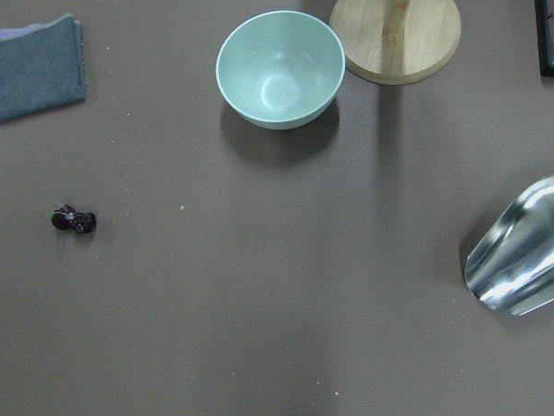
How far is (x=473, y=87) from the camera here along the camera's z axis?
1.534 feet

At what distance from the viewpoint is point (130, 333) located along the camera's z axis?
0.434m

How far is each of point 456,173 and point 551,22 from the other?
0.213m

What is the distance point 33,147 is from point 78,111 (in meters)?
0.068

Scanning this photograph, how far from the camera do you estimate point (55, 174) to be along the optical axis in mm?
494

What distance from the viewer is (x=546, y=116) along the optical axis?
449 millimetres

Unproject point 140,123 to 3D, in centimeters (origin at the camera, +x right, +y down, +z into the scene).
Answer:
(-16.2, -10.0, 50.0)

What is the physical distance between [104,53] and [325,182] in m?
0.327

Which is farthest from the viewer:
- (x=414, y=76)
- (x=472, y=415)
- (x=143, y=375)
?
(x=414, y=76)

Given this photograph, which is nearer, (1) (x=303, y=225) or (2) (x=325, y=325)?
(2) (x=325, y=325)

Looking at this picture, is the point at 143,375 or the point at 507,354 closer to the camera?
the point at 507,354

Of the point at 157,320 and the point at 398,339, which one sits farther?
the point at 157,320

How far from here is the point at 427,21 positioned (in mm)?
483

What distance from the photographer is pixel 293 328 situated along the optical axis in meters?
0.418

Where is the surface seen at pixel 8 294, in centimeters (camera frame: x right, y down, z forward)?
(-29.1, 9.4, 46.0)

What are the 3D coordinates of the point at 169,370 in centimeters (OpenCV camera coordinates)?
(-10.7, 16.2, 42.0)

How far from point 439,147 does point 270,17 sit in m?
0.230

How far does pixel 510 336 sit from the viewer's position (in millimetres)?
394

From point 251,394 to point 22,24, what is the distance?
55.0cm

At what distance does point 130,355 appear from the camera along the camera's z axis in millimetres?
428

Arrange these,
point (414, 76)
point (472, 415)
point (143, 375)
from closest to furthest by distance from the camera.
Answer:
point (472, 415)
point (143, 375)
point (414, 76)

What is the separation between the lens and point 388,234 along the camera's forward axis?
43.3 centimetres

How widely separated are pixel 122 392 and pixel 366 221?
0.299 metres
